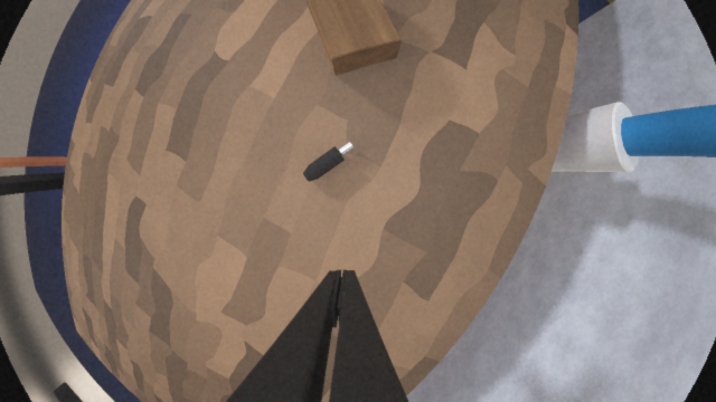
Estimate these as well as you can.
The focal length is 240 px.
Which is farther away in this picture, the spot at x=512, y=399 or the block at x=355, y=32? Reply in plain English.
Of the pair the spot at x=512, y=399 and the block at x=355, y=32, the one farther out is the spot at x=512, y=399.
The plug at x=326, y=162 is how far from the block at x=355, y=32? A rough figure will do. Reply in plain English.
A straight line from the block at x=355, y=32 to the plug at x=326, y=162 would be 4 inches long.
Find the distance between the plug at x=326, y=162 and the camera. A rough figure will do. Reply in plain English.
The camera is separated from the plug at x=326, y=162 by 6 inches.
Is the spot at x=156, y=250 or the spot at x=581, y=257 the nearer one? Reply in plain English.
Of the spot at x=156, y=250 and the spot at x=581, y=257, nearest the camera position is the spot at x=156, y=250.
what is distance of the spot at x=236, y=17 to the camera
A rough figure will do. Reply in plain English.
The camera is separated from the spot at x=236, y=17 by 6 inches.
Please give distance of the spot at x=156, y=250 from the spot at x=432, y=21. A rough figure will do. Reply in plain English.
The straight-line distance between the spot at x=156, y=250 and the spot at x=432, y=21 is 14 inches.
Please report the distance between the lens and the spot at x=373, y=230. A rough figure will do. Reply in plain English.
In this image, the depth of the spot at x=373, y=230 is roughly 7 inches.
